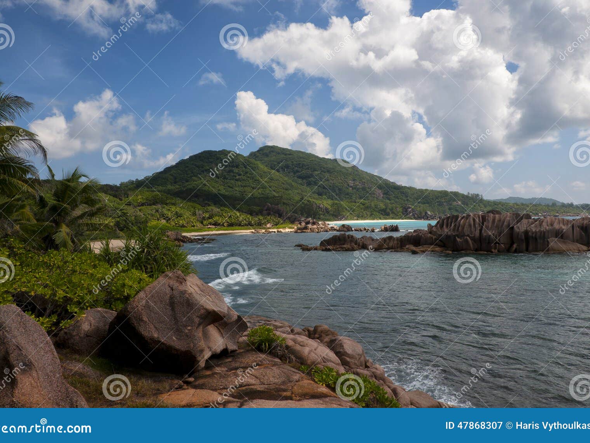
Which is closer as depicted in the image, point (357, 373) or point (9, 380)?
point (9, 380)

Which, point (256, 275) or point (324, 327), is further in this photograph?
point (256, 275)

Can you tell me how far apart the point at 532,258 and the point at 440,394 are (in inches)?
1944

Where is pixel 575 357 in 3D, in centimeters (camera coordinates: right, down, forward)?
(1390, 677, 1711)

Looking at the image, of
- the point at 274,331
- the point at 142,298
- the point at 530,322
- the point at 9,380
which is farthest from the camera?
the point at 530,322

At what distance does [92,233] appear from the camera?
30.1 meters

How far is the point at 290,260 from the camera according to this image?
56.5 meters

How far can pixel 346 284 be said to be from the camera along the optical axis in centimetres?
3595

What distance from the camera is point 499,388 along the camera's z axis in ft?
46.5

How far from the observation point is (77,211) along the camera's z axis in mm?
27970

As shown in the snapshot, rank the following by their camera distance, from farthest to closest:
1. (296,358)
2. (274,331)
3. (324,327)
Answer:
(324,327) → (274,331) → (296,358)

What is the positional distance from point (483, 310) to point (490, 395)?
13.6m

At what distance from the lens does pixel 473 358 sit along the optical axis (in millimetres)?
17077

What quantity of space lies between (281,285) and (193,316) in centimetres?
2612

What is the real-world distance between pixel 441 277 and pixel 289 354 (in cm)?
3279

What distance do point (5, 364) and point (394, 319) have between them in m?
21.9

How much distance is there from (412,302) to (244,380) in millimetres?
22617

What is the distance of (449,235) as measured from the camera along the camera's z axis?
64.4 meters

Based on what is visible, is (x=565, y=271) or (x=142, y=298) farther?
(x=565, y=271)

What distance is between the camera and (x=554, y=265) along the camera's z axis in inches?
1829

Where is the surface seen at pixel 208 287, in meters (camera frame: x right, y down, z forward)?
(-2.92, 2.22, 11.54)

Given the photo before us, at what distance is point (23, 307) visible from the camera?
10.3 meters
